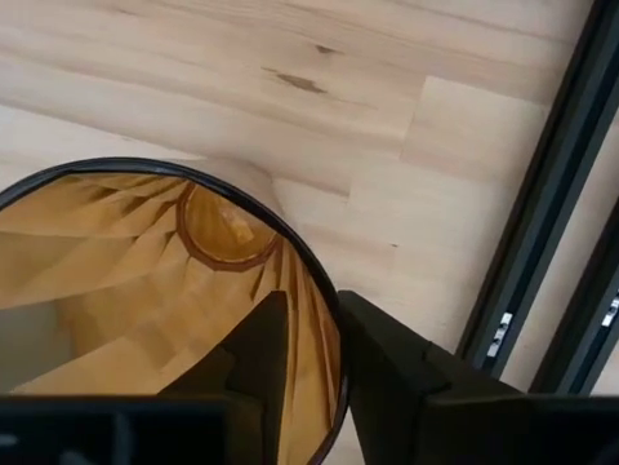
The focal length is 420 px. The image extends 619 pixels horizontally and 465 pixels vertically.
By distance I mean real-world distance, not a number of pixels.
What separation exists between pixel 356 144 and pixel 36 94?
17.9cm

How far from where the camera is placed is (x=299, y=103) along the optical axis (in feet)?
0.746

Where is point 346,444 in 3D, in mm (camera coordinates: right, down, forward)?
(24, 143, 281)

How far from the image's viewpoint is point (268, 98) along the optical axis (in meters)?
0.226

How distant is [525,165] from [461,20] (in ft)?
0.283

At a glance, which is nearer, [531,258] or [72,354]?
[72,354]

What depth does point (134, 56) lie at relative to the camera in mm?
217

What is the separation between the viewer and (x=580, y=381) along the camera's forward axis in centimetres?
25.5

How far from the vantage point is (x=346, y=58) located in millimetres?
223

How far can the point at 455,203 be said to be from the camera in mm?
245

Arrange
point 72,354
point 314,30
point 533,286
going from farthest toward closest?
point 533,286 > point 314,30 > point 72,354

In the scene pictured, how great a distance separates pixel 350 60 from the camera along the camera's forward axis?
22.3 centimetres

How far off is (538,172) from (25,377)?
0.806 feet

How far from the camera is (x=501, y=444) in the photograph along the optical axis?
0.045m

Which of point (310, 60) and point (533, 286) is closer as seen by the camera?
point (310, 60)

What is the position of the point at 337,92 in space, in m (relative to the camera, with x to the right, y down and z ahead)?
(0.014, -0.075, 0.227)

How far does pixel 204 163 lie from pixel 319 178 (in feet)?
0.213
